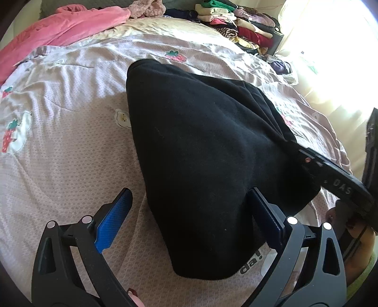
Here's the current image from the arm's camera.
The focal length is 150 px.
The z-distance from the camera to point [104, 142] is 14 cm.
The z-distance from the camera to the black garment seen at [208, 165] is 9 cm.
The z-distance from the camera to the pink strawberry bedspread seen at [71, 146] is 13 cm.
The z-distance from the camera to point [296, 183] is 11 cm.
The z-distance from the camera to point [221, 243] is 7 cm.
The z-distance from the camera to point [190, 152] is 9 cm.
